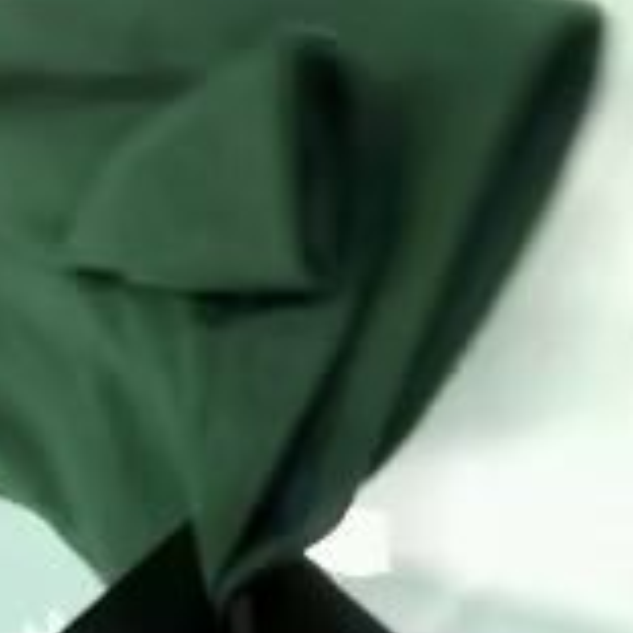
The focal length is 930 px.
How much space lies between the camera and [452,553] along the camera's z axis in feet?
0.80

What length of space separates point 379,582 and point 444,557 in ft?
0.08

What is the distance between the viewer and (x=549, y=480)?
0.22 metres

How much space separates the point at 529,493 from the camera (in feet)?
0.74

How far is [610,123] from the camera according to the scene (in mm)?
186

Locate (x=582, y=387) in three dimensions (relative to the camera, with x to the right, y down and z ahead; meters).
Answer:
(0.057, 0.016, 0.208)

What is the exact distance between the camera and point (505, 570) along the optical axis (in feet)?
0.78

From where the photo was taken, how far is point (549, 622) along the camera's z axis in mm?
238

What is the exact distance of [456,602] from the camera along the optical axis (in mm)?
249

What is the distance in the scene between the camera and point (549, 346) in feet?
0.69

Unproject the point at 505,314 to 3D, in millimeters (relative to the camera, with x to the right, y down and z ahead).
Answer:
(41, 0, 212)

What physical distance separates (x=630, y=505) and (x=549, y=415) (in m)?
0.03

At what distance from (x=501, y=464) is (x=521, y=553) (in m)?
0.03

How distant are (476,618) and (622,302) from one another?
0.10 meters

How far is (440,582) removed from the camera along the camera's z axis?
0.818 ft

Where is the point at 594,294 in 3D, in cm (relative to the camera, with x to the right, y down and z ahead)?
(5.7, -0.4, 20.0)

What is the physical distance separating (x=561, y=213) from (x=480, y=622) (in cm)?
11.3
